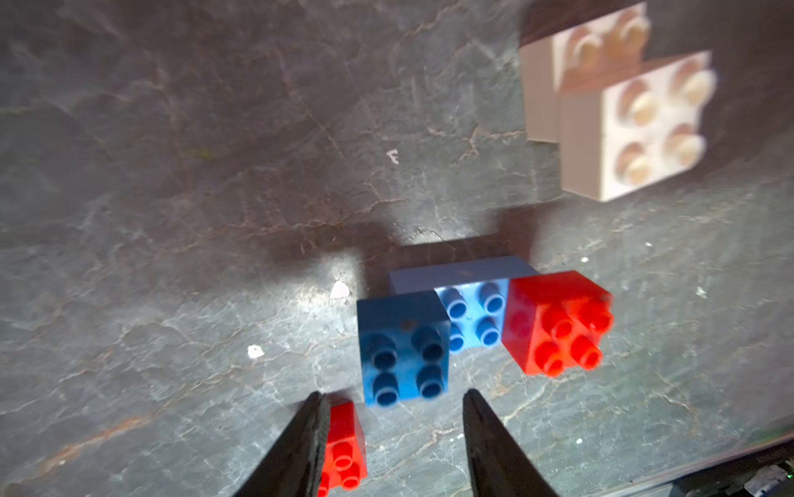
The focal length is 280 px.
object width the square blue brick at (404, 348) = 1.2 inches
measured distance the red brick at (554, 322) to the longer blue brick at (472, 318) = 1.2 inches
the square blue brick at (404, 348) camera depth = 3.7 inches
